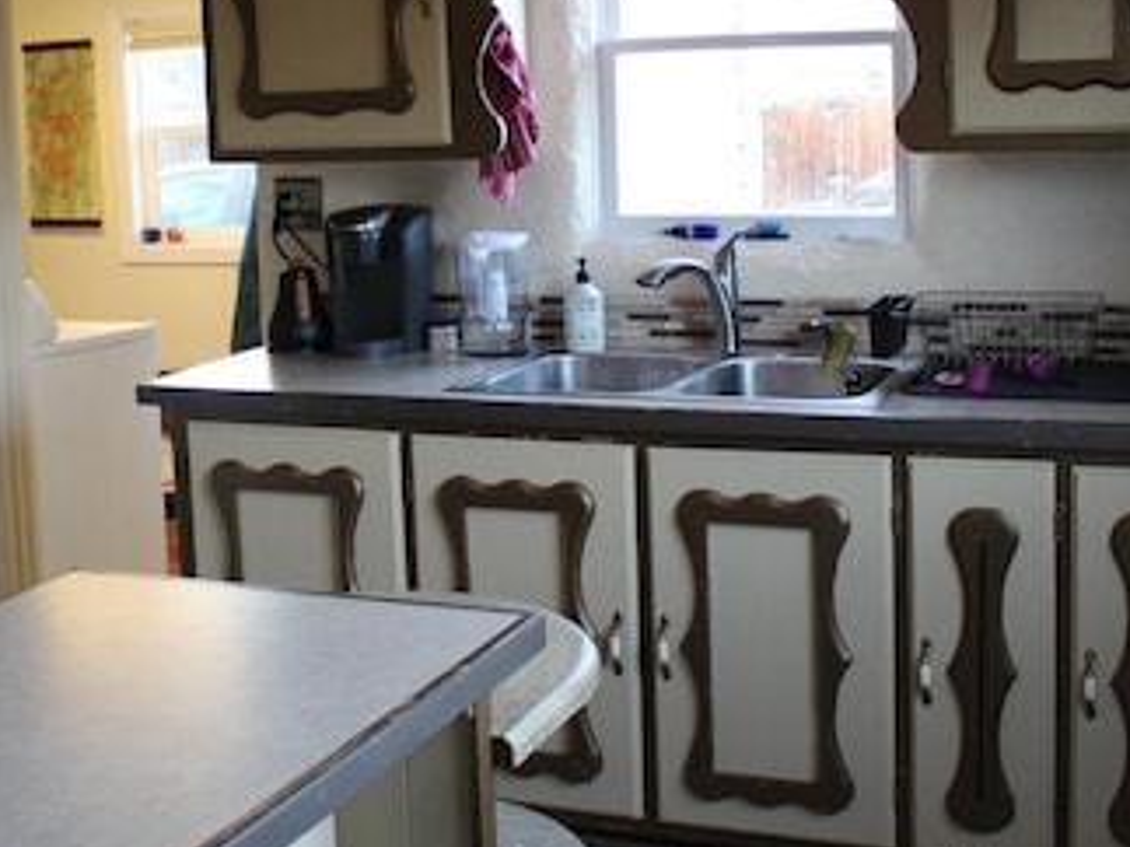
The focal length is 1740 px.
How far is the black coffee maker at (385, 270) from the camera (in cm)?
380.1
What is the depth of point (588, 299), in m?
3.707
